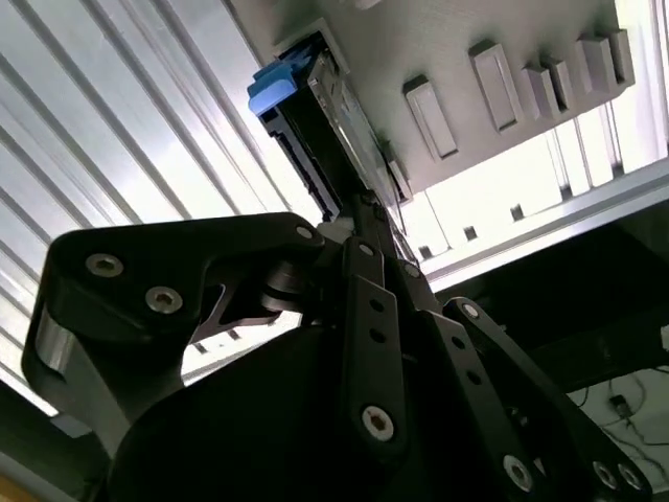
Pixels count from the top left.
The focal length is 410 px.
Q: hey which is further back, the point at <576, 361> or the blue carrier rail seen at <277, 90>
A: The more distant is the point at <576, 361>.
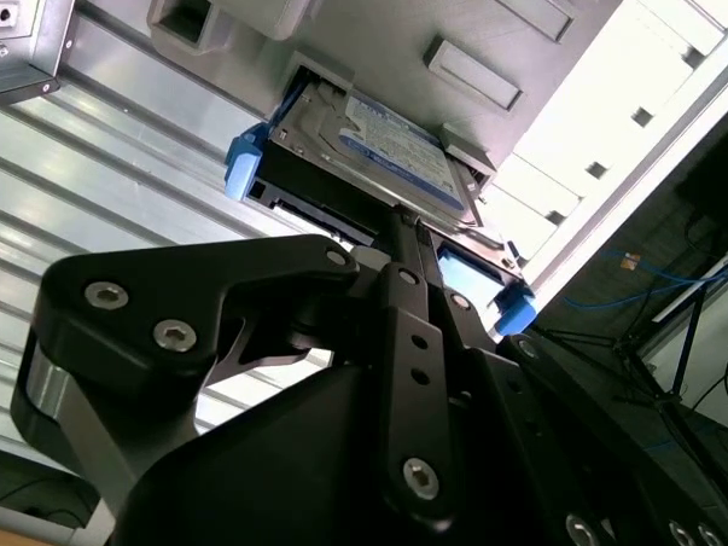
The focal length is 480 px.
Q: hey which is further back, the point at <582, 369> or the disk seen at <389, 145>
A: The more distant is the point at <582, 369>.
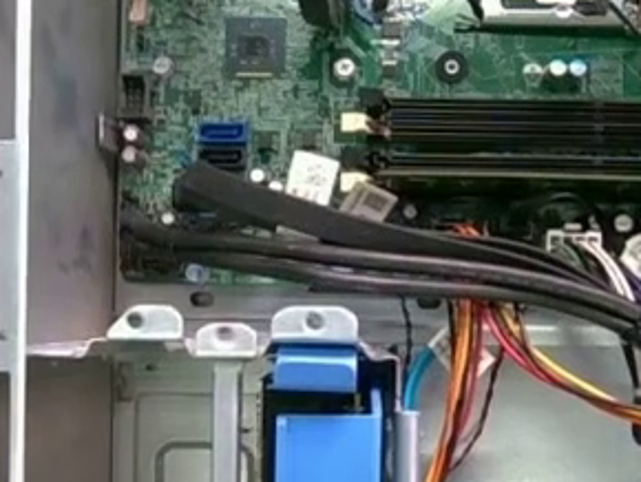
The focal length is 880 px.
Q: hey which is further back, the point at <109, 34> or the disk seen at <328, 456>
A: The more distant is the point at <109, 34>.
